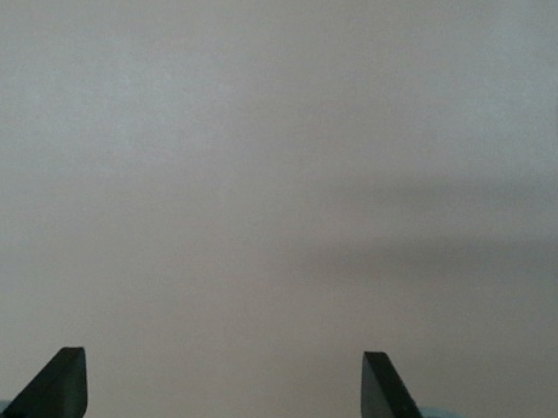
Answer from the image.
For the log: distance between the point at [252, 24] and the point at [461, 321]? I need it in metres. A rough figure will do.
0.45 metres or so.
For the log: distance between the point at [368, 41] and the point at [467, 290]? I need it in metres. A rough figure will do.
0.33 metres or so.
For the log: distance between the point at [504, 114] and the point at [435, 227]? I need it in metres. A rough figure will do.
0.16 metres or so.
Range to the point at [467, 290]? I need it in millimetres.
Around 595 millimetres.
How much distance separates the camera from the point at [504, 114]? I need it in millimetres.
Its depth is about 567 millimetres.
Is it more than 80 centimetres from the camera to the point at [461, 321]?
no
